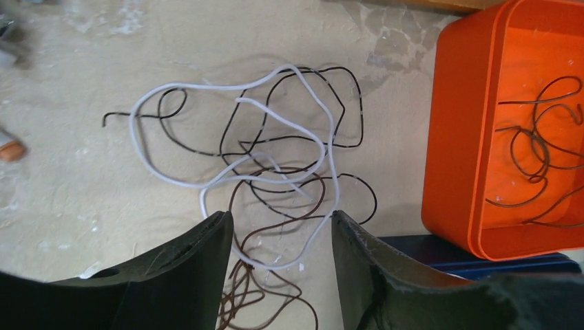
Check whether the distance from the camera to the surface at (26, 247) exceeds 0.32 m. Nope
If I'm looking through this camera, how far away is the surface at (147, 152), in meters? Depth: 0.196 m.
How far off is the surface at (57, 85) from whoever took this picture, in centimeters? I'd estimate 17.6 cm.
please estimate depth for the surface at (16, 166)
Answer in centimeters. Around 17.8 cm.
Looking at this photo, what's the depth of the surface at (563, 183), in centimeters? About 30.2 cm.
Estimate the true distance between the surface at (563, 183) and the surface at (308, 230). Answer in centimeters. Straight line: 27.6 cm.
